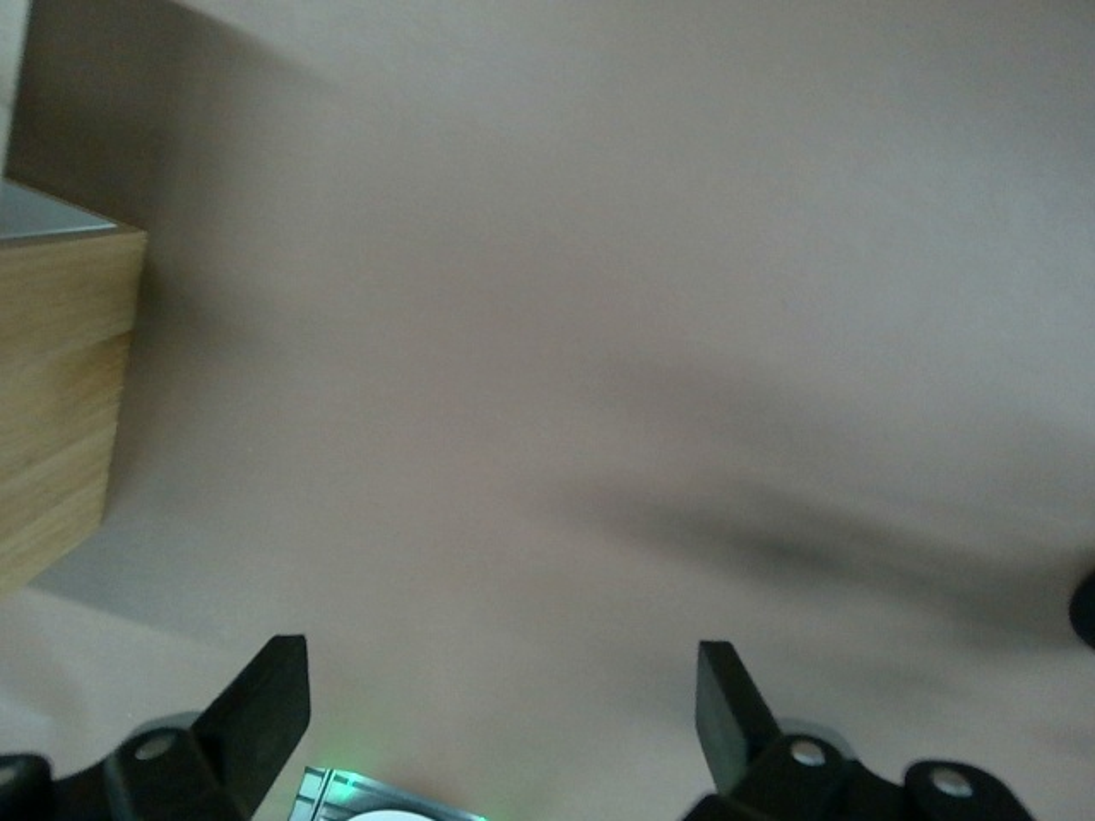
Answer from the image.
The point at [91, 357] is 38mm above the table.
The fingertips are 321mm off the table.
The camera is 454mm above the table.
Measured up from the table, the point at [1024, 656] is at 0mm.
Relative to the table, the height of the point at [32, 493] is 80mm.
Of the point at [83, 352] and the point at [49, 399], the point at [83, 352] is lower.
